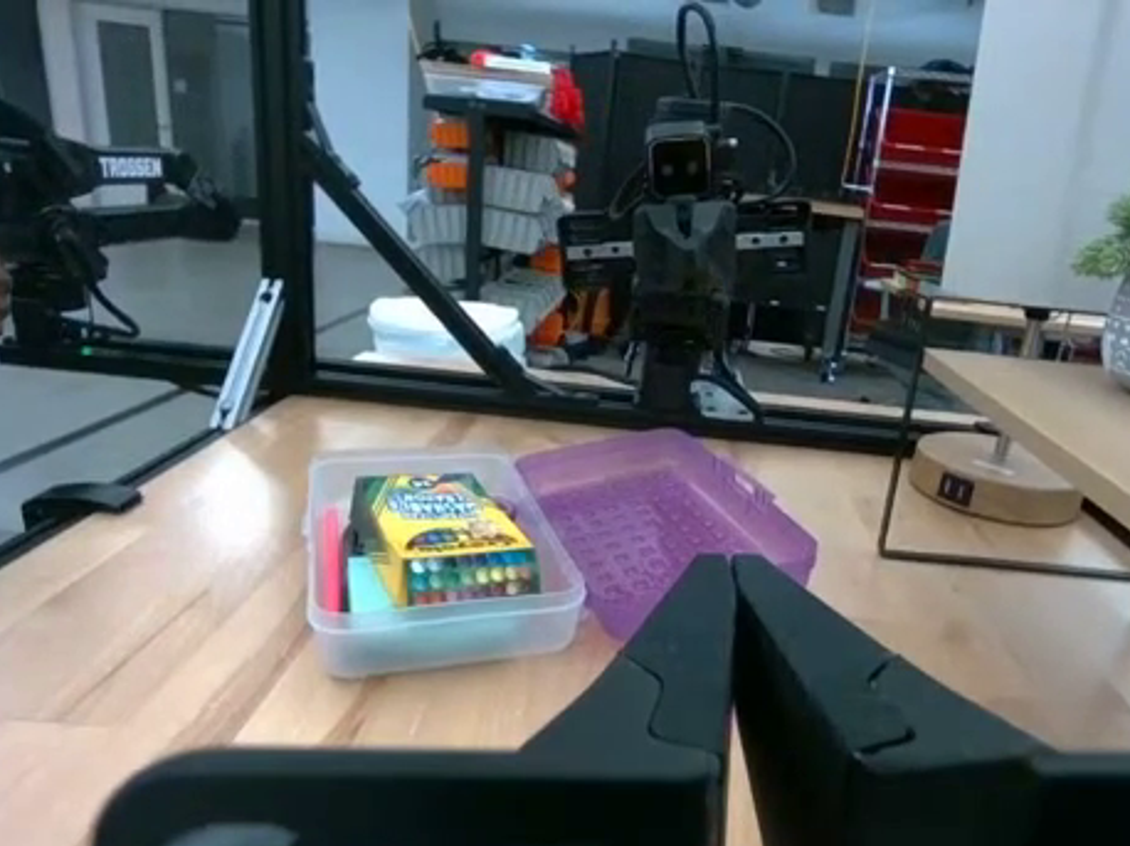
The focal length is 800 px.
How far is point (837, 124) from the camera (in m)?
3.990
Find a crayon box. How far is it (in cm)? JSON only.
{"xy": [440, 541], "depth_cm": 40.4}
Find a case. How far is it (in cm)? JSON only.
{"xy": [450, 620], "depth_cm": 36.9}
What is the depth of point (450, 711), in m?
0.352
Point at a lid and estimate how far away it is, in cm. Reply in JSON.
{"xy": [669, 524], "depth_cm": 54.9}
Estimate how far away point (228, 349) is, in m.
0.786
